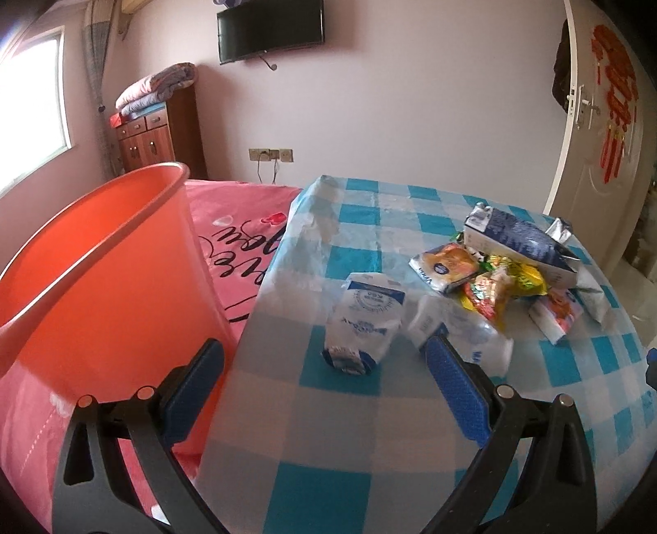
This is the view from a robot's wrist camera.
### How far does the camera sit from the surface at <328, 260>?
267 millimetres

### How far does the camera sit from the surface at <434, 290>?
234 millimetres

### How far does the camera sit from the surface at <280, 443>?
128 millimetres

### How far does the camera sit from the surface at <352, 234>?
308 millimetres

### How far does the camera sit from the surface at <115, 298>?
82 millimetres

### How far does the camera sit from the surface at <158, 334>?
115 millimetres

